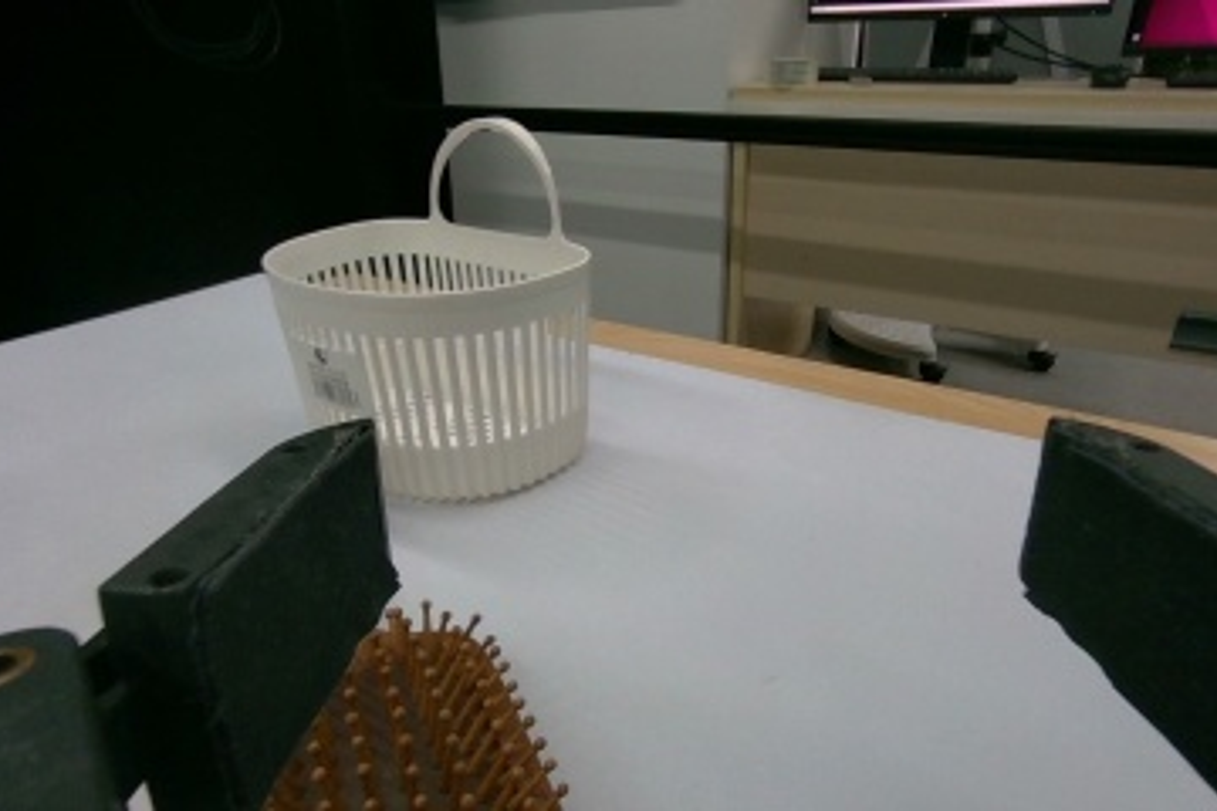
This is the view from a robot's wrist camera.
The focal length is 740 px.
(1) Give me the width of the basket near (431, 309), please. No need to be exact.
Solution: 14 cm
